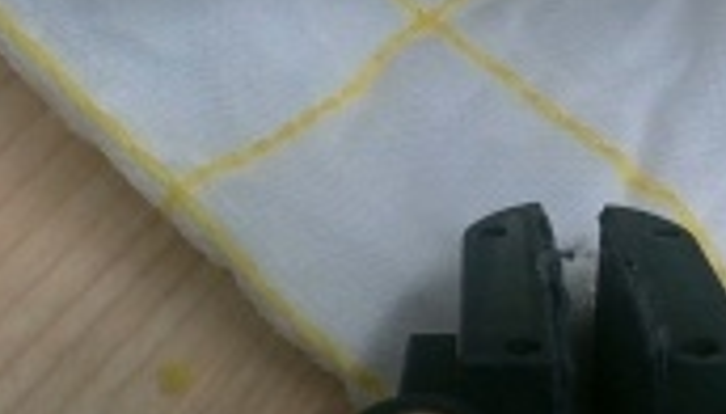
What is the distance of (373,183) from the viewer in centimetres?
12.4

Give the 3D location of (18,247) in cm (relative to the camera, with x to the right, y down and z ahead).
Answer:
(-4.2, 0.5, 12.0)

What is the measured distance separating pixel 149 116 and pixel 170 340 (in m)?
0.032

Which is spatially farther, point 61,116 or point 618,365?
point 61,116

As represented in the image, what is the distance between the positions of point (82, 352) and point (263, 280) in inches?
0.88

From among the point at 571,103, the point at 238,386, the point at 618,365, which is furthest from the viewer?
the point at 571,103

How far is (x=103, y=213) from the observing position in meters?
0.122

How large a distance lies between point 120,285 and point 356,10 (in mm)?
54

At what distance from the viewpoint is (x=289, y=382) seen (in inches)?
4.34

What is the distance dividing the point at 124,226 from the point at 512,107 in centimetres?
5.5

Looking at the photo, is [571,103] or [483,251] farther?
[571,103]

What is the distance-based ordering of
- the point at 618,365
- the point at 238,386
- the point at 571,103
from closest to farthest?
the point at 618,365 < the point at 238,386 < the point at 571,103

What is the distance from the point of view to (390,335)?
0.100m

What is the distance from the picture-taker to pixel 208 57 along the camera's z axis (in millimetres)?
135

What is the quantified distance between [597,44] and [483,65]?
1.8 centimetres

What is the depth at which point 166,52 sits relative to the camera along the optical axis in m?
0.135

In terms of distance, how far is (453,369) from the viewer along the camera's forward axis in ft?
0.265

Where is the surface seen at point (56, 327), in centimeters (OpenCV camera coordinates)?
(-3.6, 1.5, 11.4)

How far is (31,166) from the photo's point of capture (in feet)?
0.414

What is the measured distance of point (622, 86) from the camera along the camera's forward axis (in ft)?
0.437

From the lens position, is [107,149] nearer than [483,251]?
No

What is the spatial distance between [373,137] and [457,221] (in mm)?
24

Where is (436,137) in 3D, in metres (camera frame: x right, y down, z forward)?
(0.011, -0.010, 0.129)
